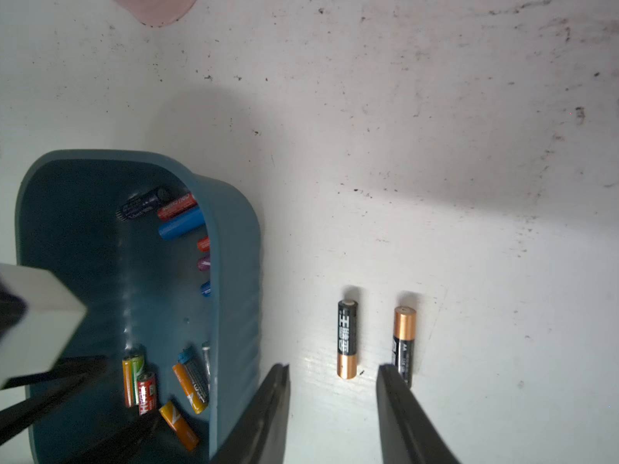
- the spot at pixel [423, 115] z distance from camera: 157 millimetres
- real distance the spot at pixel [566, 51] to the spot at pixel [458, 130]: 63 millimetres
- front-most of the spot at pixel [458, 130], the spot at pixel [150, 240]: the spot at pixel [458, 130]
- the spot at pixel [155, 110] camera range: 223 millimetres
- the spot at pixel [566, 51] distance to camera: 132 millimetres
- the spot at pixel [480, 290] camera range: 155 millimetres
